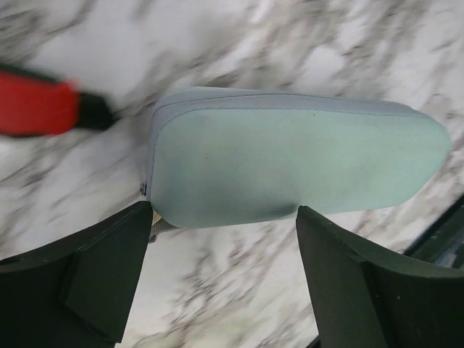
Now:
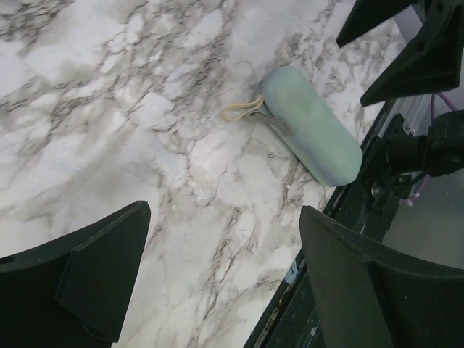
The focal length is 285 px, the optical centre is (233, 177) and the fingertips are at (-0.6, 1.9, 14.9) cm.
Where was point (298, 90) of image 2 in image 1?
out of view
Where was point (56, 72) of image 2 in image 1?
[189, 39]
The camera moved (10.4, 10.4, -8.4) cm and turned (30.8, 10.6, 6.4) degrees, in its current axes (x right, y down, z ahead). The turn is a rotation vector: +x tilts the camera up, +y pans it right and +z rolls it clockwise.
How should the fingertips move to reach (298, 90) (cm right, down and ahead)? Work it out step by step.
Same point in image 1: out of view, so can't triangulate
Estimated depth ≈ 34.0 cm
Right of the camera = (x − centre x) × depth / focal length = (298 − 233) × 34.0 / 285 = 7.8 cm
Down from the camera = (y − centre y) × depth / focal length = (90 − 177) × 34.0 / 285 = -10.4 cm
Offset = (right, down, depth) − fingertips = (7.8, -10.4, 34.0) − (-0.6, 1.9, 14.9) = (8.4, -12.3, 19.1) cm
Between the fingers? no
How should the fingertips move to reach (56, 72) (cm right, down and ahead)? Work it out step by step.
Same point in image 1: (189, 39)
Lens distortion: small
Without the rotation = (189, 39) rotated by (-30.8, -10.6, -6.4) degrees = (133, 208)
Parallax in y = 208 − 72 = 136 px
Pixels from centre = 208 − 177 = 31 px
Depth = (focal length × move down − pixels from centre × move ahead) / parallax = (285 × 10.4 − 31 × (-8.4)) / 136 = (2964 − (-260.4)) / 136 = 3224.4 / 136 = 23.7 cm
Right of the camera ≈ -15.0 cm
Down from the camera ≈ -8.8 cm
Offset = (right, down, depth) − fingertips = (-15.0, -8.8, 23.7) − (-0.6, 1.9, 14.9) = (-14.4, -10.7, 8.8) cm
Between the fingers? no
